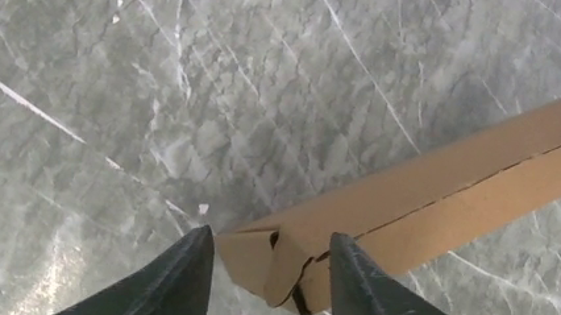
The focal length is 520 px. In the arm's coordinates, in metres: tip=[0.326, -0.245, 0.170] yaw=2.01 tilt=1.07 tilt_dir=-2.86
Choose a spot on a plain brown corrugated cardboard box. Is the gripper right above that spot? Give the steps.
Plain brown corrugated cardboard box: at (411, 212)
Where the gripper would land: (209, 257)
Gap right in the image: about 0.052 m
Gap up in the image: about 0.013 m
Image right, in the arm's axes = (cos(yaw), sin(yaw)) = (cos(2.01), sin(2.01)) = (-0.425, 0.905)
Image up, in the arm's axes = (-sin(yaw), cos(yaw)) = (-0.905, -0.425)
Move = gap right * image right + gap up * image up = 0.052 * (-0.425, 0.905) + 0.013 * (-0.905, -0.425) = (-0.034, 0.042) m
Target = tip + move = (0.326, -0.245) + (-0.034, 0.042) = (0.292, -0.203) m
Distance to move = sqrt((-0.034)^2 + 0.042^2) = 0.054 m
Lined up (within 0.02 m)? 0.054 >= 0.02, so no
